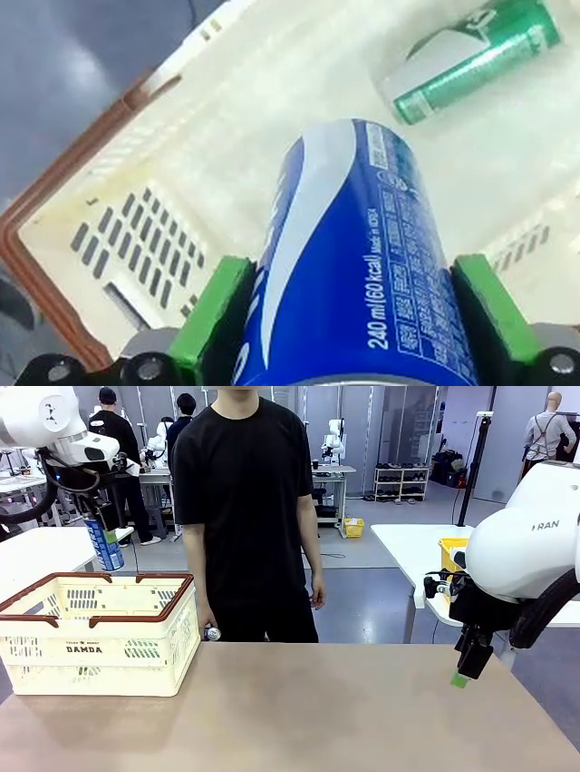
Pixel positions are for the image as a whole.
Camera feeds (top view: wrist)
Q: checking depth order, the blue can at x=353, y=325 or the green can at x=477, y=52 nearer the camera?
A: blue can
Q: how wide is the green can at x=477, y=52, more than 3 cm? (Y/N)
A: Y
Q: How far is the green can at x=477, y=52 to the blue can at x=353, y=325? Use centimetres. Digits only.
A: 33.0
